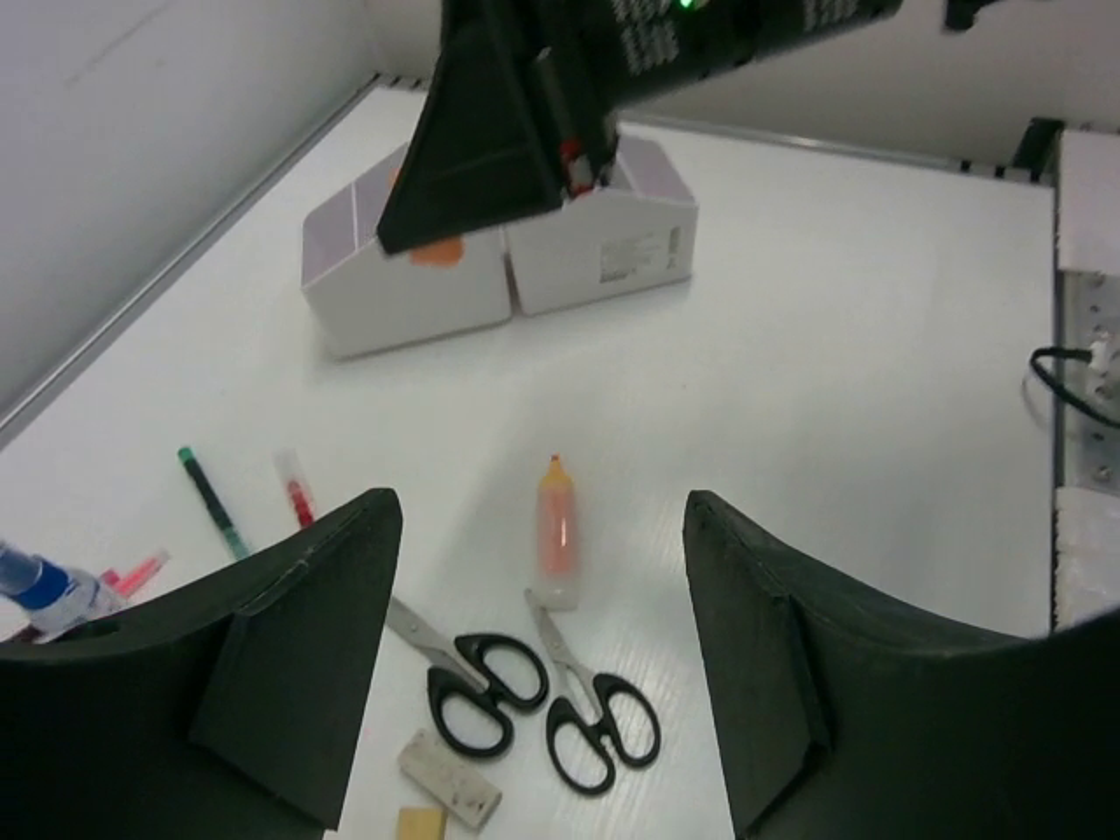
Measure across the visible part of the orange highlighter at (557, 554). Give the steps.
True span ≈ 9.5 cm
Edge pixels: (556, 610), (561, 464)
Apparent span = √((561 − 556)² + (610 − 464)²) = 146 px
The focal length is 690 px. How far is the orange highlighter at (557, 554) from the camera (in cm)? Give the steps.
Depth = focal length × true span / apparent span = 690 × 9.5 / 146 = 44.9 cm
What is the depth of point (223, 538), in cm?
44.2
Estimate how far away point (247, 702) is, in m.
0.081
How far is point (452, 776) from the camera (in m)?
0.340
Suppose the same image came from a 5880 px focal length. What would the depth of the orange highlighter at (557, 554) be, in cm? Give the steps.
Depth = focal length × true span / apparent span = 5880 × 9.5 / 146 = 382.6 cm
